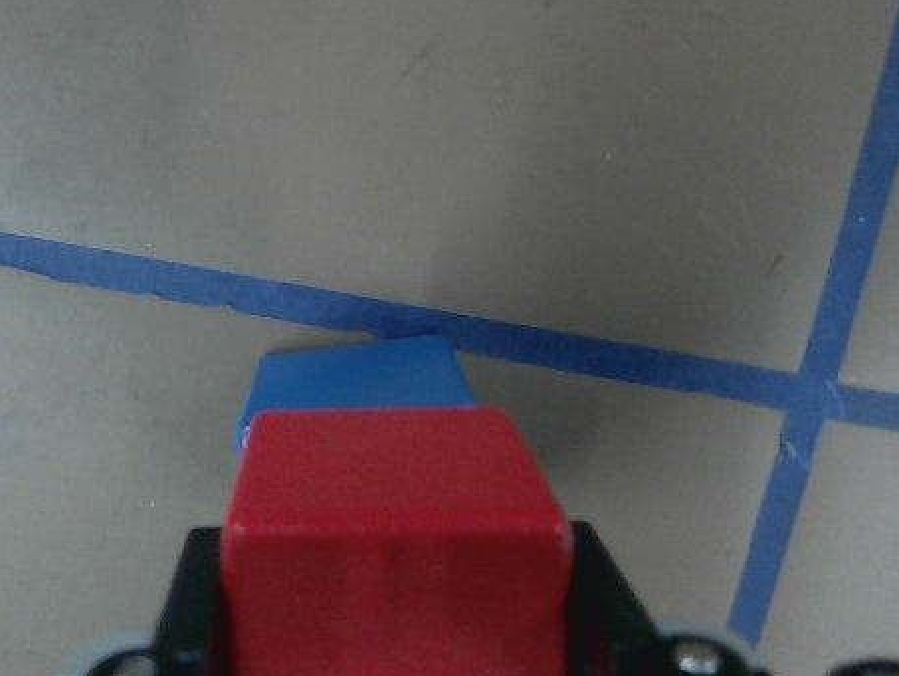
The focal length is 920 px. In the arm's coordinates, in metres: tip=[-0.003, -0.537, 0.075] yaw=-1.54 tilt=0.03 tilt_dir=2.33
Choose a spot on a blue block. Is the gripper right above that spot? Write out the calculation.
Blue block: pixel (353, 379)
Going straight down, the gripper lands at: (388, 580)
Error right in the image ≈ -0.005 m
Error up in the image ≈ 0.022 m
Image right, in the arm's axes = (cos(yaw), sin(yaw)) = (cos(-1.54), sin(-1.54)) = (0.031, -1.000)
Image up, in the arm's axes = (-sin(yaw), cos(yaw)) = (1.000, 0.031)
Move = error right * image right + error up * image up = -0.005 * (0.031, -1.000) + 0.022 * (1.000, 0.031) = (0.022, 0.006) m
Goal = tip + move = (-0.003, -0.537) + (0.022, 0.006) = (0.019, -0.531) m
Length of the move = sqrt(0.022^2 + 0.006^2) = 0.023 m
Lined up (within 0.02 m)? 0.023 >= 0.02, so no
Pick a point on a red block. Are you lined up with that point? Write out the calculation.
Red block: pixel (395, 562)
Going straight down, the gripper lands at: (388, 580)
Error right in the image ≈ 0.000 m
Error up in the image ≈ 0.020 m
Image right, in the arm's axes = (cos(yaw), sin(yaw)) = (cos(-1.54), sin(-1.54)) = (0.031, -1.000)
Image up, in the arm's axes = (-sin(yaw), cos(yaw)) = (1.000, 0.031)
Move = error right * image right + error up * image up = 0.000 * (0.031, -1.000) + 0.020 * (1.000, 0.031) = (0.020, 0.001) m
Goal = tip + move = (-0.003, -0.537) + (0.020, 0.001) = (0.017, -0.536) m
Length of the move = sqrt(0.020^2 + 0.001^2) = 0.02002 m
Lined up (within 0.02 m)? 0.02002 >= 0.02, so no
